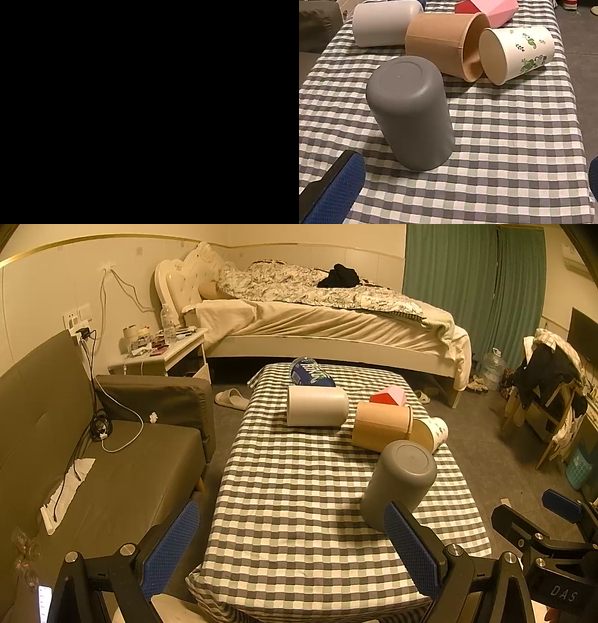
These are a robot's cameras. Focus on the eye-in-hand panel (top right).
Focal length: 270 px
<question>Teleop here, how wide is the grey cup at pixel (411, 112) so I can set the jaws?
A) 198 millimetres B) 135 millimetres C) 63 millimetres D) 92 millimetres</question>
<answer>C</answer>
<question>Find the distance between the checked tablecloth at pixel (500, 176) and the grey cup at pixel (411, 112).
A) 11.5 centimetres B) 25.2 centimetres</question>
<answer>A</answer>
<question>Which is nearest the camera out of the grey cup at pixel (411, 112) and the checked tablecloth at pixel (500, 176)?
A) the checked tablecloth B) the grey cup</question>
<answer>B</answer>
